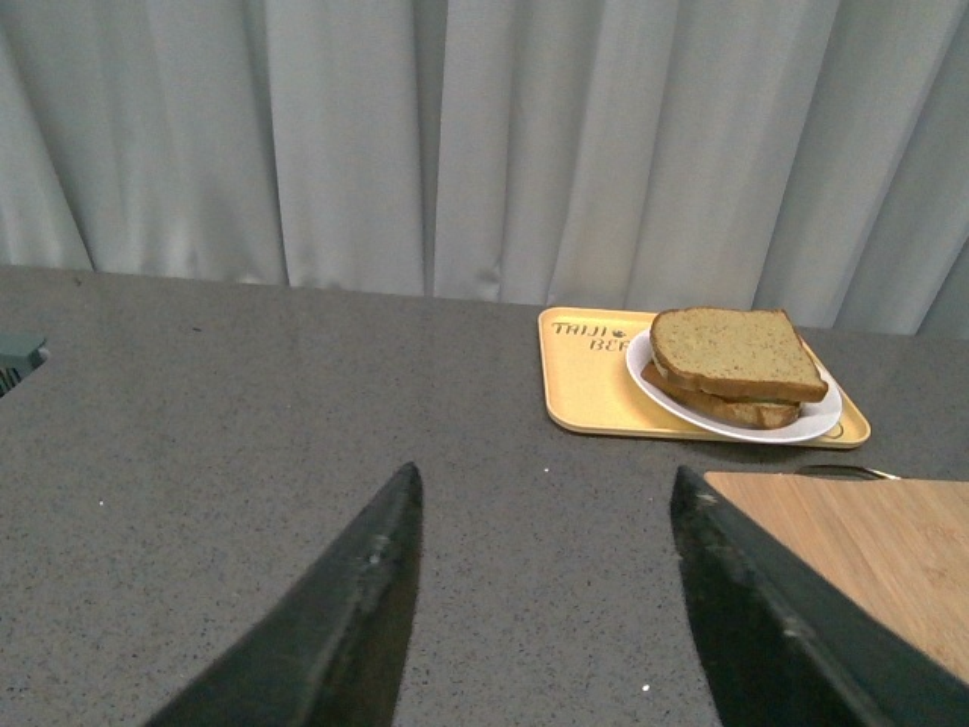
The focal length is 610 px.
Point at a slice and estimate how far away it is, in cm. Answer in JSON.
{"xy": [732, 355], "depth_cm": 55.0}
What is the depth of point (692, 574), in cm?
8.8
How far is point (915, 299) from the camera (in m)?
0.74
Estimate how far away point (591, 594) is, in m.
0.40
